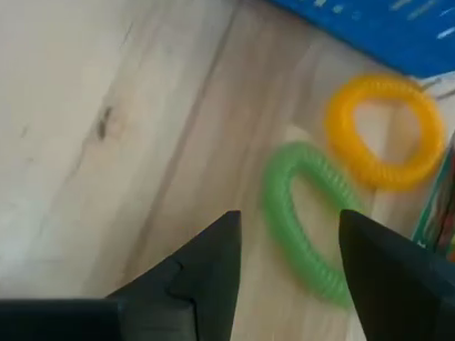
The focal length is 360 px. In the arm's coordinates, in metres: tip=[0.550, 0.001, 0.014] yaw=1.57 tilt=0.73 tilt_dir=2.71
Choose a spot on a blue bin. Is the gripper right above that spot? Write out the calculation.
Blue bin: at (441, 16)
Spot straight below the gripper: (272, 232)
Offset right in the image ≈ 0.047 m
Offset up in the image ≈ 0.071 m
Image right, in the arm's axes = (cos(yaw), sin(yaw)) = (cos(1.57), sin(1.57)) = (0.001, 1.000)
Image up, in the arm's axes = (-sin(yaw), cos(yaw)) = (-1.000, 0.001)
Move = offset right * image right + offset up * image up = 0.047 * (0.001, 1.000) + 0.071 * (-1.000, 0.001) = (-0.071, 0.047) m
Target = tip + move = (0.550, 0.001) + (-0.071, 0.047) = (0.479, 0.048) m
Distance to move = sqrt((-0.071)^2 + 0.047^2) = 0.085 m
Lined up (within 0.02 m)? 0.085 >= 0.02, so no
